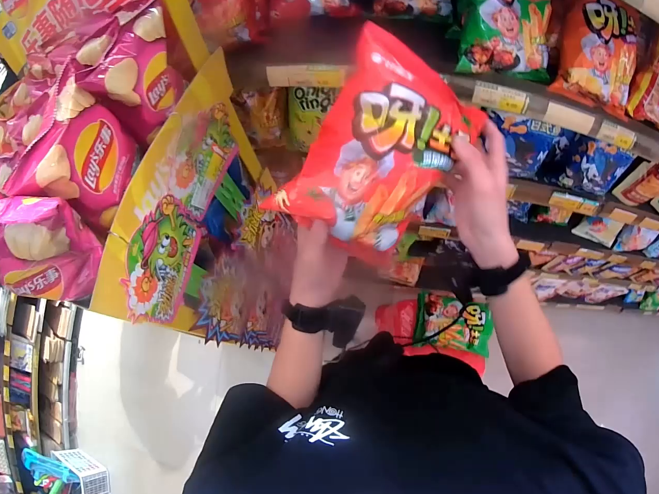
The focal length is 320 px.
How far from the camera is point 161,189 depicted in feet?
1.09

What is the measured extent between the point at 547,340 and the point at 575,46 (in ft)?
1.38

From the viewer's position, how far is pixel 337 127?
29.9cm

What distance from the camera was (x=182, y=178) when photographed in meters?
0.36

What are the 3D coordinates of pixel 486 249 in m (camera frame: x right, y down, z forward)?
(0.162, 0.003, 0.303)

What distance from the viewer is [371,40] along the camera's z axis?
0.25 metres

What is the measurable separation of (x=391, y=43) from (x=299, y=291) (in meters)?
0.29

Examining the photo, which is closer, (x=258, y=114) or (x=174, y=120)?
(x=174, y=120)

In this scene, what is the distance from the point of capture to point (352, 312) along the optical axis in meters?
0.40

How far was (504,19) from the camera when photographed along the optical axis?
0.29 m

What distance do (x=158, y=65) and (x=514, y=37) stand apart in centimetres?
42.6

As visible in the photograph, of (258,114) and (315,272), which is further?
(258,114)

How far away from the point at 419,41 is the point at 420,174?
14.24 inches

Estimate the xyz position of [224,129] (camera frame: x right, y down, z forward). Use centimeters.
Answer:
(-15.1, -16.3, 41.2)

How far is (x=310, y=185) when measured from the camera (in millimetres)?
301

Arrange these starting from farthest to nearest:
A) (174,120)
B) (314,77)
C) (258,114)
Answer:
(258,114), (314,77), (174,120)

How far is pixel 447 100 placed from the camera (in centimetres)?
27.8

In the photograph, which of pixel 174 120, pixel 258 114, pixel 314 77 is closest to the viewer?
pixel 174 120

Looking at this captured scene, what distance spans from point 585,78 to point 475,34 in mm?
182

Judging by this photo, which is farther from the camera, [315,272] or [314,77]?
[314,77]

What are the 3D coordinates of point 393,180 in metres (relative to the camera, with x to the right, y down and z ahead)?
(0.057, -0.061, 0.281)

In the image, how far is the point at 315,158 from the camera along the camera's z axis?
0.32 m

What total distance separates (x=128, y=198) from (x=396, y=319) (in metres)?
0.91
